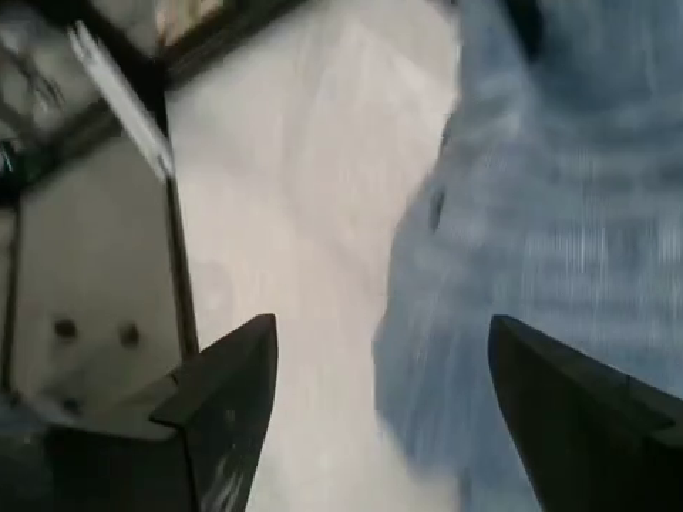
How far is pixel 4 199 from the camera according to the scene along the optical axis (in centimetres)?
57.2

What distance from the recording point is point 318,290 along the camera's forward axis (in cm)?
33.8

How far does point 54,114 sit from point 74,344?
1.352 metres

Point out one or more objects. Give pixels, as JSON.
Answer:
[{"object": "shirt", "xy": [594, 199]}]

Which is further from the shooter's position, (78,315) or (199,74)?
(78,315)

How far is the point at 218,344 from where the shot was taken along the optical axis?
86mm

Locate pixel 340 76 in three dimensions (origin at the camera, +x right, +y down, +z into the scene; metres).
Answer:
(-0.001, -0.161, 0.411)

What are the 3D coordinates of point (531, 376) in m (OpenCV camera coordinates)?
(0.036, 0.023, 0.086)

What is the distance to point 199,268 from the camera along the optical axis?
400 mm

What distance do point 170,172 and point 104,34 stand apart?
146 millimetres

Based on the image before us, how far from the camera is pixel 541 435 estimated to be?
0.271 feet

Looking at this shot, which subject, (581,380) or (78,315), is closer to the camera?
(581,380)

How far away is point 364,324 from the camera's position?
31.1 cm

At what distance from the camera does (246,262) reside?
378mm

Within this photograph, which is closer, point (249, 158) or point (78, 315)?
point (249, 158)

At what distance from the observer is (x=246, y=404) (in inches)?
3.22

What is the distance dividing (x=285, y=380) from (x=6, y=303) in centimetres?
216.3

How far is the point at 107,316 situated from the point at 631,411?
71.68 inches
